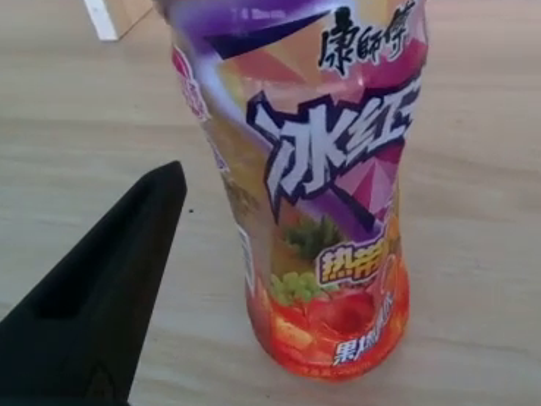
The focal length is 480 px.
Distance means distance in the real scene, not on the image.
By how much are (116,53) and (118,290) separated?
317 millimetres

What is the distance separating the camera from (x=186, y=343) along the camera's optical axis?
196mm

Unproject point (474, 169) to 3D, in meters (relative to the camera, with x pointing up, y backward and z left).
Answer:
(0.017, -0.234, -0.104)

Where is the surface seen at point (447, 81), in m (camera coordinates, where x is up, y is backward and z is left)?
(0.078, -0.294, -0.114)

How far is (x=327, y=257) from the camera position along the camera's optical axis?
12.9 cm

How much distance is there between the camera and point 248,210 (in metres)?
0.12

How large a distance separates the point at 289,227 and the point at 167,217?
29 millimetres

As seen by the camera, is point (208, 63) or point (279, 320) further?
point (279, 320)

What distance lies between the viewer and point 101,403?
66 millimetres

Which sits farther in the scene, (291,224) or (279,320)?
(279,320)

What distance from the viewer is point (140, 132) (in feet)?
0.96

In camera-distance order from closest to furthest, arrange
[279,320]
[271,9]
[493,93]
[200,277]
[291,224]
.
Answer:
[271,9] < [291,224] < [279,320] < [200,277] < [493,93]

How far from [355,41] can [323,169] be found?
3.0 centimetres

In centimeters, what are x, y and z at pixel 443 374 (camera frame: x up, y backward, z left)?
(-6.2, -16.8, -6.3)

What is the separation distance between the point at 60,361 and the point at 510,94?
0.925 ft

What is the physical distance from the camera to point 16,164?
0.29m

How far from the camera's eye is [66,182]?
27.1 cm

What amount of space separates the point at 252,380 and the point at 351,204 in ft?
0.32

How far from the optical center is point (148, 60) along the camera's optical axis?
13.89 inches

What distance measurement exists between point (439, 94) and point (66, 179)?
218mm

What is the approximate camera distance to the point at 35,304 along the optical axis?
8.2 cm

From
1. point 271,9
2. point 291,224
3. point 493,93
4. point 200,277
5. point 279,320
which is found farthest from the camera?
point 493,93

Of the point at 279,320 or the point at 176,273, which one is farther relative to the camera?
the point at 176,273
